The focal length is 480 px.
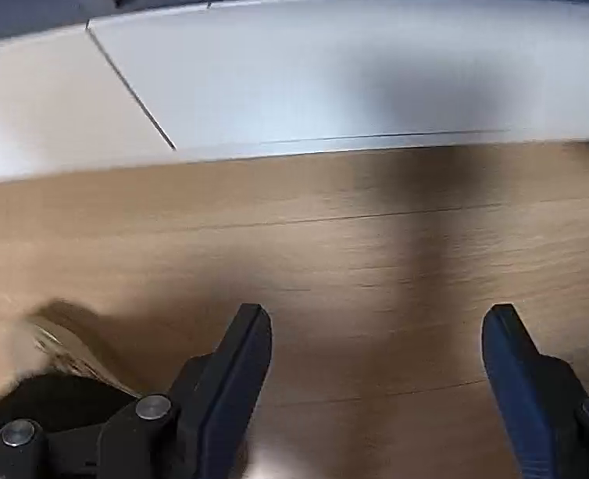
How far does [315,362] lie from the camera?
0.402m

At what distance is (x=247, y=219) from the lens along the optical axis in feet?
1.402

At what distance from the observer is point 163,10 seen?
0.708 ft

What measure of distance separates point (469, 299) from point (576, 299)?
0.358 ft

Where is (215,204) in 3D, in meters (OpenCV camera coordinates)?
(-0.072, -0.031, 0.432)

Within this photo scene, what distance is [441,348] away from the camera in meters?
0.396

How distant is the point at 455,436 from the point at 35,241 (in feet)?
1.456

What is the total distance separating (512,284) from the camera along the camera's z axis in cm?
40.1

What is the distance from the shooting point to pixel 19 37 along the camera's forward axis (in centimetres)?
21.9

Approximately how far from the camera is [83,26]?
22.0 centimetres

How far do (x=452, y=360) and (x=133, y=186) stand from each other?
33.2 centimetres

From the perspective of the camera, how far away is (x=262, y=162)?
1.432 feet

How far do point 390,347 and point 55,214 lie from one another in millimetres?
349

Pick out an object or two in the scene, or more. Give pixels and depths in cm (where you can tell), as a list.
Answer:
- wooden floor (387, 235): 41.7 cm
- pale shoe (66, 341)

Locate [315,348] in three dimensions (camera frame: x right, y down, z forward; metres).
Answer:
(0.016, 0.092, 0.404)
